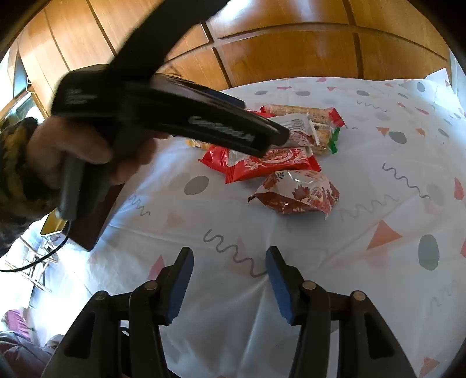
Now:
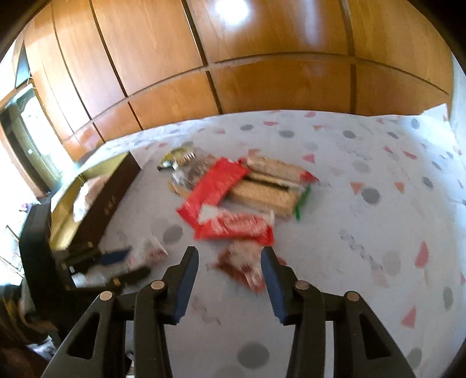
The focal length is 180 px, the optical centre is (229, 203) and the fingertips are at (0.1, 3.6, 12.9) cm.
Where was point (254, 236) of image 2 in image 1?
[295, 164]
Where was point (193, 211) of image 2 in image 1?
[220, 156]
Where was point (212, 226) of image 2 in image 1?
[245, 164]
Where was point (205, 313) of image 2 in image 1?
[252, 264]
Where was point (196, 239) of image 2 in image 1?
[228, 181]
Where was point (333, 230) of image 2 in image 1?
[372, 162]
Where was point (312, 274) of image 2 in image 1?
[366, 201]
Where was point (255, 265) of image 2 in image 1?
[310, 186]
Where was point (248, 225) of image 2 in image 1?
[287, 156]
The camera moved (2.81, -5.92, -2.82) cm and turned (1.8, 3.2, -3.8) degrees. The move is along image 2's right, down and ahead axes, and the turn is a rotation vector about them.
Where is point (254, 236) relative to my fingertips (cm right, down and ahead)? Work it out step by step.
Same point in image 1: (295, 164)
Lens distortion: small
With the camera's turn undone = (295, 164) rotated by (-1.8, -3.2, 3.8) degrees = (286, 175)
Shift in y = 175 - 236 = -61 px
Pixels from centre = 175 - 203 = -28 px
Depth = (focal length · move down - pixels from centre · move ahead) / shift = (180 · (-5.92) - (-28) · (-2.82)) / (-61) = (-1065.6 - 78.96) / (-61) = -1144.56 / (-61) = 18.8 cm
Right of the camera = (x - centre x) · depth / focal length = (254 - 229) · 18.8 / 180 = 2.6 cm
Down from the camera = (y - centre y) · depth / focal length = (236 - 203) · 18.8 / 180 = 3.4 cm
From the fingertips = (right, down, depth) - fingertips = (2.6, 3.4, 18.8) - (0.1, 3.6, 12.9) = (2.5, -0.2, 5.9) cm
Is that point where the fingertips would close? no
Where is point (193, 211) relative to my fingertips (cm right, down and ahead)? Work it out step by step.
Same point in image 1: (220, 156)
Lens distortion: small
With the camera's turn undone = (220, 156) rotated by (-1.8, -3.2, 3.8) degrees = (213, 161)
Shift in y = 161 - 211 = -50 px
Pixels from centre = 161 - 203 = -42 px
Depth = (focal length · move down - pixels from centre · move ahead) / shift = (180 · (-5.92) - (-42) · (-2.82)) / (-50) = (-1065.6 - 118.44) / (-50) = -1184.04 / (-50) = 23.7 cm
Right of the camera ≈ -4.9 cm
Down from the camera ≈ 1.0 cm
From the fingertips = (right, down, depth) - fingertips = (-4.9, 1.0, 23.7) - (0.1, 3.6, 12.9) = (-5.0, -2.6, 10.8) cm
Is that point where the fingertips would close? no
